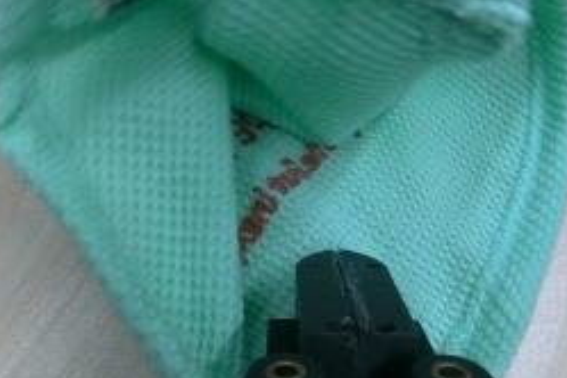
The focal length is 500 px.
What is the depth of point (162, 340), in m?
0.088
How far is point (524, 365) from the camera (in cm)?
11.3
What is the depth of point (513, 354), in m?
0.103
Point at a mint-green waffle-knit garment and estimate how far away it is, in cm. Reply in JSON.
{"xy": [242, 128], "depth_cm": 10.5}
